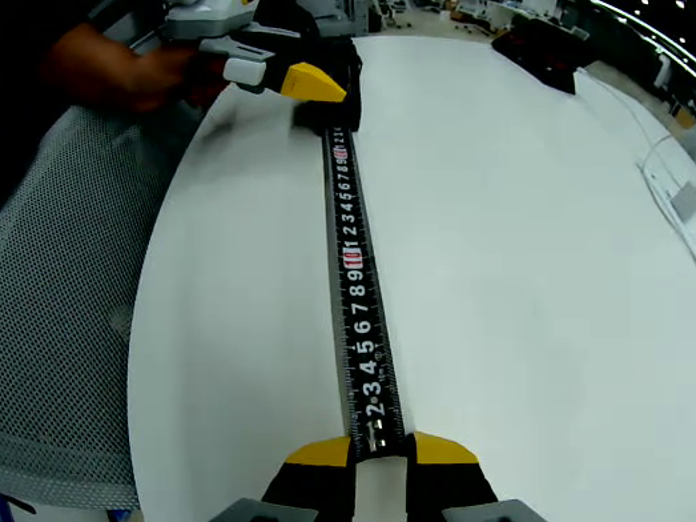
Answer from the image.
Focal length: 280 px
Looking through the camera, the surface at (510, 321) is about 13.4 centimetres away.
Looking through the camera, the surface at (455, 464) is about 6.9 centimetres away.
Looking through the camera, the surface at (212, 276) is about 17.5 centimetres away.
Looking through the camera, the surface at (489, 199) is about 17.7 centimetres away.
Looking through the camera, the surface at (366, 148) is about 21.6 centimetres away.
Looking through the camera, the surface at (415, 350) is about 13.5 centimetres away.
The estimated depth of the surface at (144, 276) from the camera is 18.5 centimetres.
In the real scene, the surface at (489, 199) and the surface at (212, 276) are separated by 19.6 centimetres, point to point.
